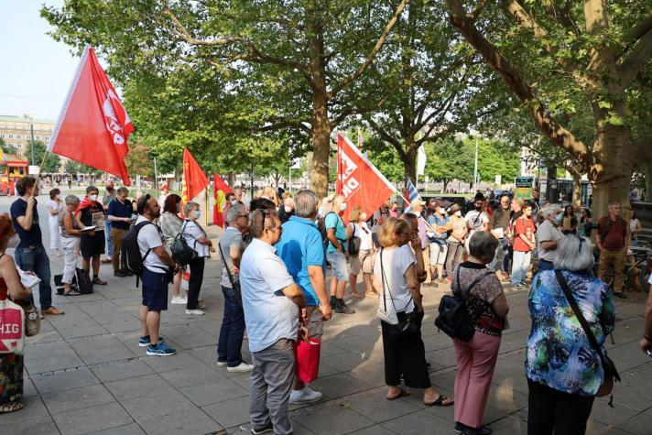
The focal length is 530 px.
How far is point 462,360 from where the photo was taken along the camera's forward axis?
171 inches

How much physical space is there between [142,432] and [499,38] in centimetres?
1235

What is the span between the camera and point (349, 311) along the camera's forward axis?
875 cm

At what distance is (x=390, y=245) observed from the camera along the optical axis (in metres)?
4.90

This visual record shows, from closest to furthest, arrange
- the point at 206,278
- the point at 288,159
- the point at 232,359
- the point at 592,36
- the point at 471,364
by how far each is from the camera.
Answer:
the point at 471,364
the point at 232,359
the point at 592,36
the point at 206,278
the point at 288,159

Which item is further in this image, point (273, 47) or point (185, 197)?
point (273, 47)

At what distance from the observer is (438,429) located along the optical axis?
4.51 metres

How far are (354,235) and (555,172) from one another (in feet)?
120

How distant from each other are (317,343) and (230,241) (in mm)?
1545

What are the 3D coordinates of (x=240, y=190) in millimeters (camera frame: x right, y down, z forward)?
(-2423, -774, 15136)

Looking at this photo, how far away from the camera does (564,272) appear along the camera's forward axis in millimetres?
3544

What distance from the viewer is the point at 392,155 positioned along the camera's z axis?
24673 mm

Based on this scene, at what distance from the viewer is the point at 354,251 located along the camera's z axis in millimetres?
9909

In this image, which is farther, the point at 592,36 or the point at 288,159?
the point at 288,159

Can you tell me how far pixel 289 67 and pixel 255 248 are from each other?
1291cm

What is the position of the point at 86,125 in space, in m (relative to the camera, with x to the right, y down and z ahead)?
(-2.89, -1.12, 6.55)

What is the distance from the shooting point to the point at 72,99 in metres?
6.48

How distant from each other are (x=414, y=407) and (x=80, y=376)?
3511 mm

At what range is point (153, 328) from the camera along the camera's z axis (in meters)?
6.25

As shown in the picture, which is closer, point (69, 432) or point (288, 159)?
point (69, 432)

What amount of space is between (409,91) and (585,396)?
16.9 m

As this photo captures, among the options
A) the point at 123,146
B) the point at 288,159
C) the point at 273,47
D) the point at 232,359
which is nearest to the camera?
the point at 232,359

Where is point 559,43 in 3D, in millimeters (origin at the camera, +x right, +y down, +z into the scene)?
(4328, -3227, 9721)
